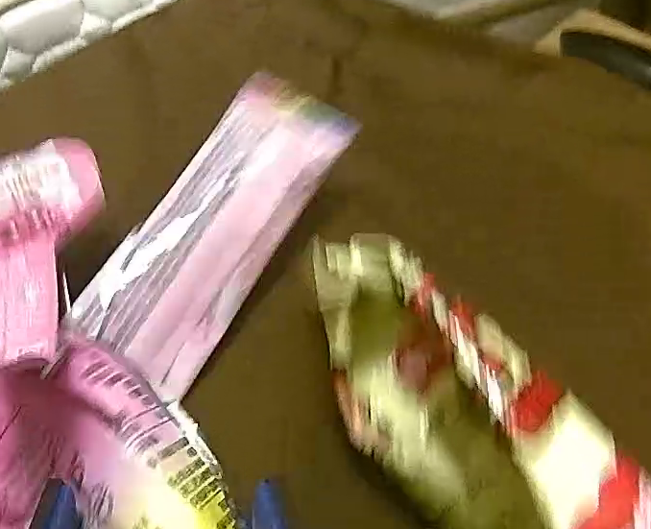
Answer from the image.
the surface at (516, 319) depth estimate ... 17 centimeters
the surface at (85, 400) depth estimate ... 11 centimeters
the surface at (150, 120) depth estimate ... 23 centimeters
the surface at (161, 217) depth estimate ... 16 centimeters
